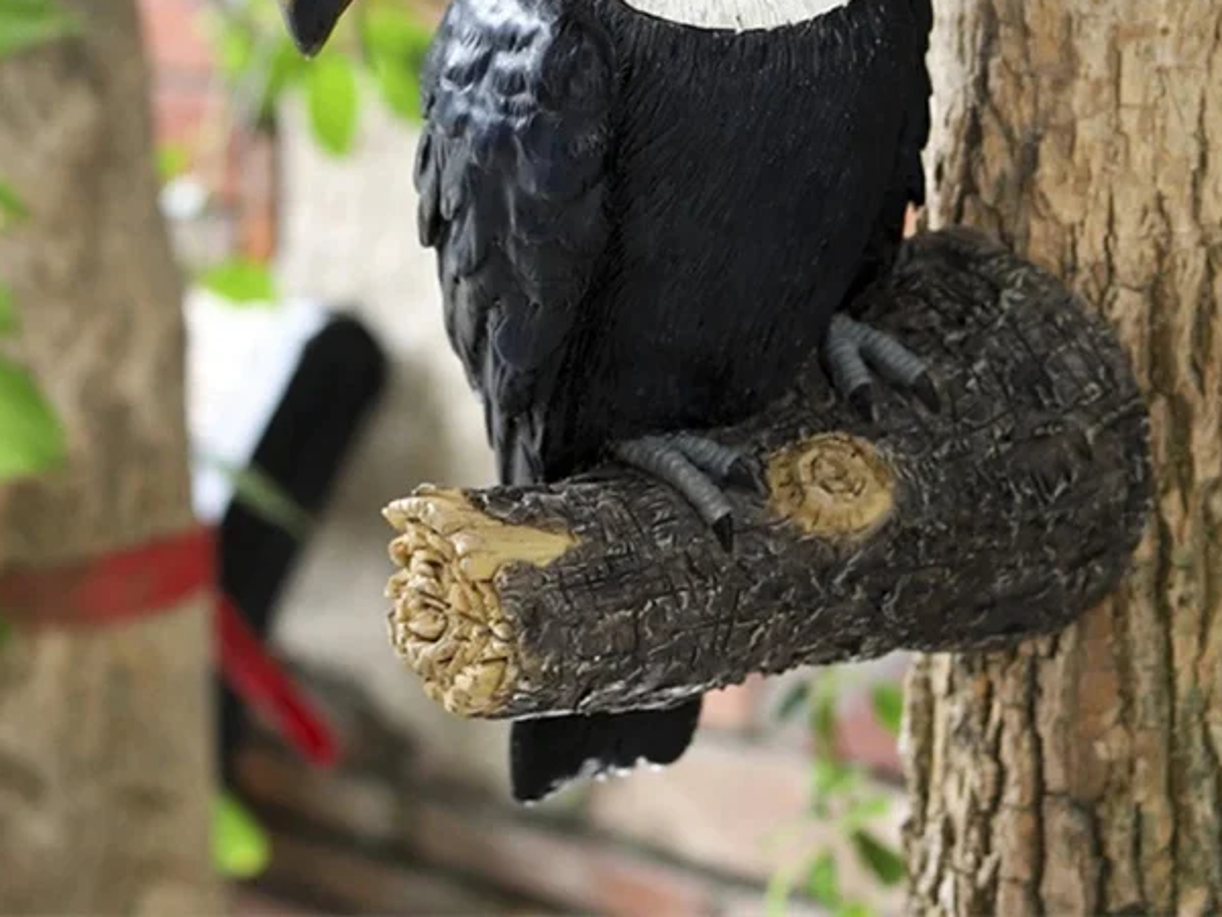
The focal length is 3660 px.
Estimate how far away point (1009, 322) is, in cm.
110.9
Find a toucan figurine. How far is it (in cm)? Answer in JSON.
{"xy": [628, 41], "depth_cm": 103.3}
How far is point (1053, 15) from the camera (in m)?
1.10
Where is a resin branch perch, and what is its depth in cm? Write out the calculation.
Position in the image: (813, 524)
Endpoints: (404, 653), (1137, 408)
Size in the image = √((1137 - 404)² + (653 - 408)²) = 773 px
True size ≈ 22.3 cm
Distance from the camera = focal length · true size / size in the image = 3660 · 22.3 / 773 = 105.6 cm
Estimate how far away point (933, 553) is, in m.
1.06
